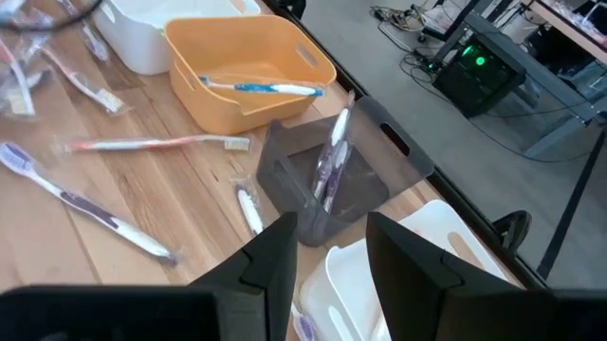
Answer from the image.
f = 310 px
Do I correct left or right to get aligned with the toothbrush at pixel x=20, y=162?
Answer:
left
Tell me the along-axis distance from the gripper's tips to the toothbrush at pixel x=20, y=162.
Answer:
169mm
